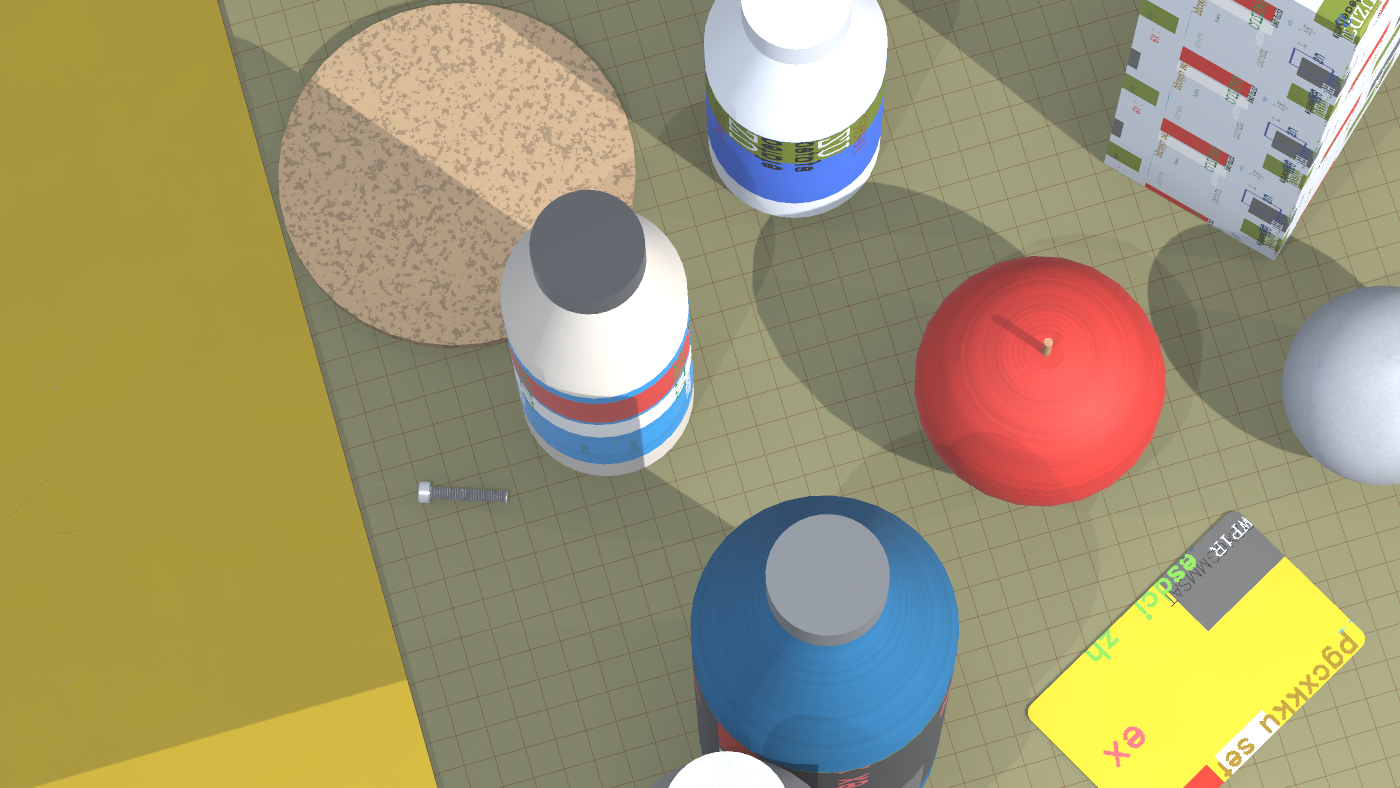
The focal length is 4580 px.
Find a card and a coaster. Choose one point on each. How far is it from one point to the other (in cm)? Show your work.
Card: pixel (1198, 667), depth ≈ 130.8 cm
Coaster: pixel (442, 164), depth ≈ 134.5 cm
Difference in the image plane ≈ 26.2 cm
Depth difference = 134.5 - 130.8 = 3.7 cm
Total distance = √(difference in the image plane² + depth difference²) = √(26.2² + 3.7²) = 26.5 cm
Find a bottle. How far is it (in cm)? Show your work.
Pixel: (599, 334)
Edges: (508, 340), (689, 325)
Size in the image = √((689 - 508)² + (340 - 325)²) = 182 px
True size ≈ 4.9 cm
Distance from the camera = focal length · true size / size in the image = 4580 · 4.9 / 182 = 123.3 cm
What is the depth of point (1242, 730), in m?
1.303
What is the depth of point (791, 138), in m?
1.270
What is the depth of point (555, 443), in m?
1.304
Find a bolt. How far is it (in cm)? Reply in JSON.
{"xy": [459, 494], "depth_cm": 132.0}
